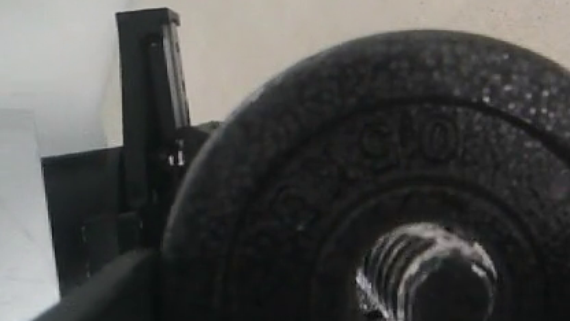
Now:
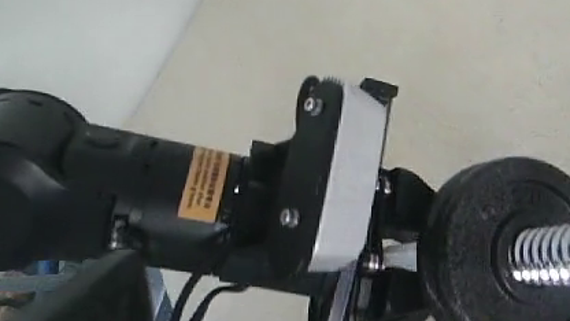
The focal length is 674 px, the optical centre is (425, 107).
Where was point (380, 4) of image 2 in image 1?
out of view
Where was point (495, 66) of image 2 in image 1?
out of view
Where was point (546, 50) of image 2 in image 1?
out of view
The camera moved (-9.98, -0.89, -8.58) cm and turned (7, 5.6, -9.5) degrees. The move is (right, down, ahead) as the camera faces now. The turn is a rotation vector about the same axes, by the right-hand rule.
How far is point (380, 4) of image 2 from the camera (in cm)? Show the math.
Same point in image 1: out of view, so can't triangulate
Estimated depth ≈ 63.4 cm
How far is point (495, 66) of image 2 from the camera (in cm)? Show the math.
Same point in image 1: out of view, so can't triangulate
Estimated depth ≈ 50.7 cm
